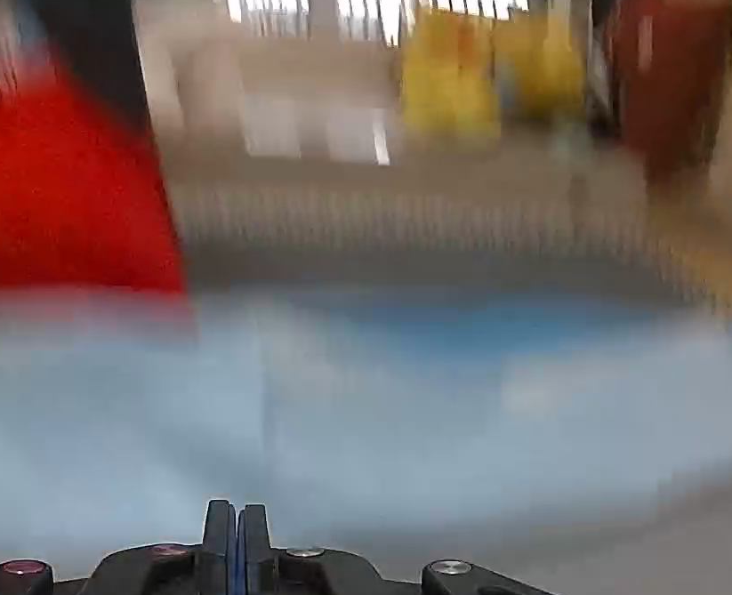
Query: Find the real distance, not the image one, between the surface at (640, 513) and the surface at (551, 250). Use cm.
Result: 58.6 cm
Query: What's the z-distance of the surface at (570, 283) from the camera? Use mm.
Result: 910 mm
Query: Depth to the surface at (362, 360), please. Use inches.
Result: 20.1 in
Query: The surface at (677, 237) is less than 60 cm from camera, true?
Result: nope
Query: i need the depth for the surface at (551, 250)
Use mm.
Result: 1033 mm
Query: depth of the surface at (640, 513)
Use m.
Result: 0.504 m
